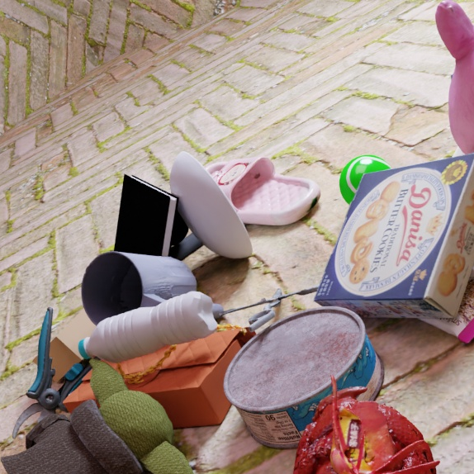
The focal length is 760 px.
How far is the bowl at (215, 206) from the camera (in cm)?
91.6
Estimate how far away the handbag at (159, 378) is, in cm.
74.7
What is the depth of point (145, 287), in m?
0.780
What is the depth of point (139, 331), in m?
0.686
